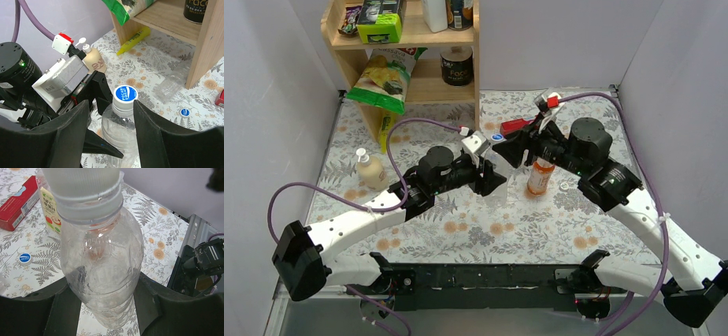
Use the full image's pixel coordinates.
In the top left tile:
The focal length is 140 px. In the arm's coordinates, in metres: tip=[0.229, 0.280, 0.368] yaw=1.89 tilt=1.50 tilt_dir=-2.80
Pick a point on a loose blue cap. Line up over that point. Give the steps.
Loose blue cap: pixel (184, 112)
Where the gripper would land: (115, 111)
Offset right in the picture: about 0.146 m
Offset up in the picture: about 0.116 m
Picture right, in the arm's axes = (cos(yaw), sin(yaw)) = (cos(1.89), sin(1.89)) = (-0.314, 0.949)
Picture up, in the arm's axes = (-sin(yaw), cos(yaw)) = (-0.949, -0.314)
Move = offset right * picture right + offset up * picture up = 0.146 * (-0.314, 0.949) + 0.116 * (-0.949, -0.314) = (-0.156, 0.102) m
Target = tip + move = (0.229, 0.280) + (-0.156, 0.102) = (0.073, 0.382) m
Distance to move = sqrt((-0.156)^2 + 0.102^2) = 0.186 m
Already lined up (within 0.02 m)? 0.186 >= 0.02, so no
